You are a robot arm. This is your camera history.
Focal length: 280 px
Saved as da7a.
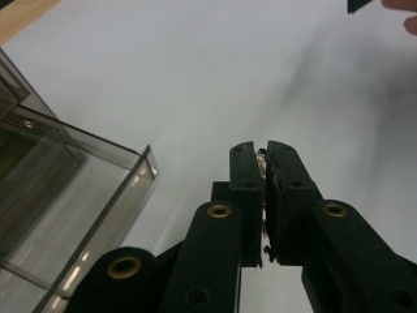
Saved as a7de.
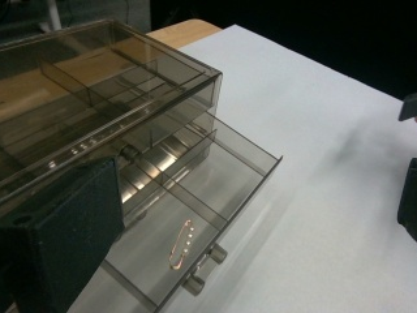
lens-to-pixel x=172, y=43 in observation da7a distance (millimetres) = 303
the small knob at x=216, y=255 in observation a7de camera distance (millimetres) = 188
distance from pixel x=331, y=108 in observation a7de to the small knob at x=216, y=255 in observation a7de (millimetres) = 325
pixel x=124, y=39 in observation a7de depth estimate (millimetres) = 274
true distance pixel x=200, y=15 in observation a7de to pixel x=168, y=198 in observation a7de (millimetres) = 1133
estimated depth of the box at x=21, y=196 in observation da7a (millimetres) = 178
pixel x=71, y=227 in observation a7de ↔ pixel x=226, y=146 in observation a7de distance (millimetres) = 208
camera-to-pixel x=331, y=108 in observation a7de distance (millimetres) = 418
